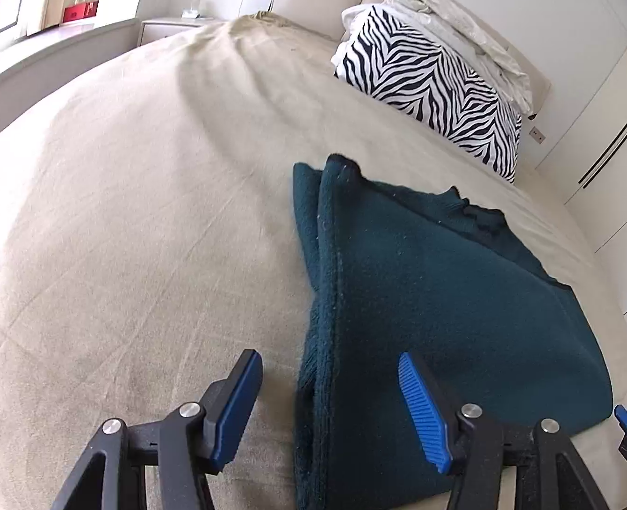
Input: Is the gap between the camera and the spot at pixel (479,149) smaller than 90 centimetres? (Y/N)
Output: Y.
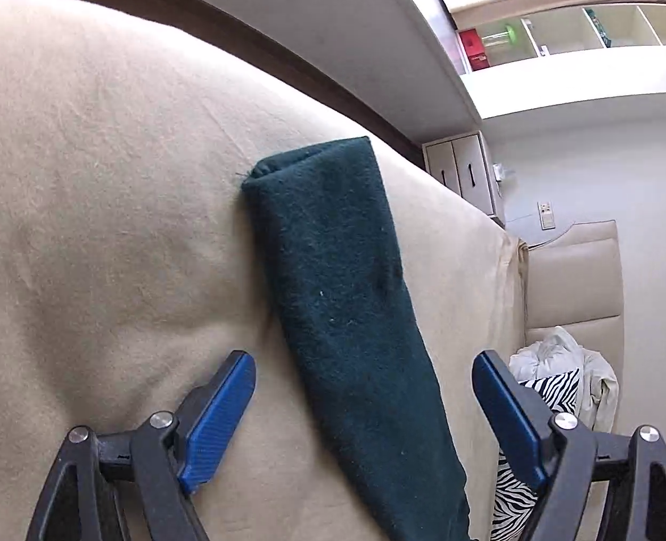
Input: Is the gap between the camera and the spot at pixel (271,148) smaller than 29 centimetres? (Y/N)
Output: Y.
